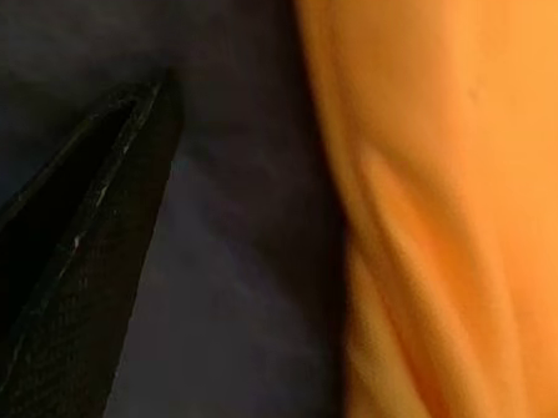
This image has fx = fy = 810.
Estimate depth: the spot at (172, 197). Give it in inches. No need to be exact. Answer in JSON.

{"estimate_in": 4}

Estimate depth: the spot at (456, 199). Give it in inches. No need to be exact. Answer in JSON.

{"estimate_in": 5}

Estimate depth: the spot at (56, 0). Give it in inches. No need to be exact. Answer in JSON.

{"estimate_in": 4}

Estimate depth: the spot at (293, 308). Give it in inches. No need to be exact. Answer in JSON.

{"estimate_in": 5}

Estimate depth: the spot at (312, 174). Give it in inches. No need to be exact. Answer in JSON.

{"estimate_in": 5}

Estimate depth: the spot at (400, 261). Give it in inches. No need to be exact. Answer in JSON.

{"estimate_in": 5}

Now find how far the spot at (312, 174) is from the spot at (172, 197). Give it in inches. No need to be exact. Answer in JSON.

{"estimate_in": 1}

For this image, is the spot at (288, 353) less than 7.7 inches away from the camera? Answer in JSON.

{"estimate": true}

